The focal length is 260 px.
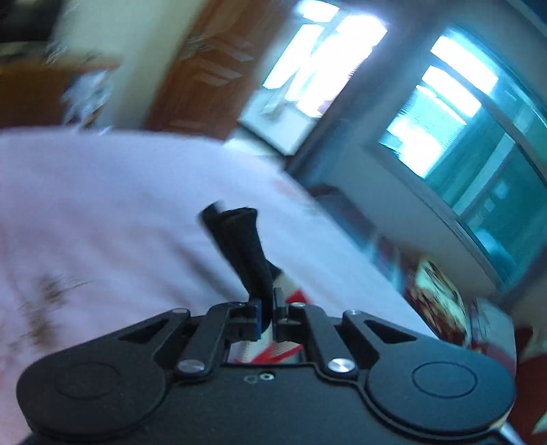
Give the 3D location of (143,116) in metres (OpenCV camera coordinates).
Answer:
(-0.883, -0.840, 1.532)

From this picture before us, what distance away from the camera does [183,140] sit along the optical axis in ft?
1.298

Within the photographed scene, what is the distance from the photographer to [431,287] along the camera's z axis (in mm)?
1132

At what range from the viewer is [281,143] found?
314.6 centimetres

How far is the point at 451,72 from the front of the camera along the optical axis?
3.754 ft

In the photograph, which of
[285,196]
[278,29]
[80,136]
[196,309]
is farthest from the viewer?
[278,29]

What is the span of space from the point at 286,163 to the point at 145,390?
5.927 ft

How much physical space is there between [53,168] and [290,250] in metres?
0.319

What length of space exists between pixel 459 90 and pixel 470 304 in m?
1.531

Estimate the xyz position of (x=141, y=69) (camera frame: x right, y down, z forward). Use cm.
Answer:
(-80.7, -104.9, 123.4)

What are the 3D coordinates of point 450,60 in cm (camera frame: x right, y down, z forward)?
(129.8, -122.7, 112.4)

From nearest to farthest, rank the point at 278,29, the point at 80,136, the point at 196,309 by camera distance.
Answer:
the point at 196,309 → the point at 80,136 → the point at 278,29

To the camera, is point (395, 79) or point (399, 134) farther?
point (399, 134)

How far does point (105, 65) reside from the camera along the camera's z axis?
878 mm

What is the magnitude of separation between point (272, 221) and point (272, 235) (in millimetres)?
35

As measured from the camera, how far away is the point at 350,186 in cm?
168.2

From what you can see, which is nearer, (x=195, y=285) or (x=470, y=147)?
(x=195, y=285)

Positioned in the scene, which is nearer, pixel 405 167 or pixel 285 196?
pixel 285 196

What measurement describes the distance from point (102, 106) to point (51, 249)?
159.0 cm

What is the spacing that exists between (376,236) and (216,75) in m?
1.591

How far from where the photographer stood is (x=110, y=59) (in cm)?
97.0

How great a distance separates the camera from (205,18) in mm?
1149

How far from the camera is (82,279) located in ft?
0.511
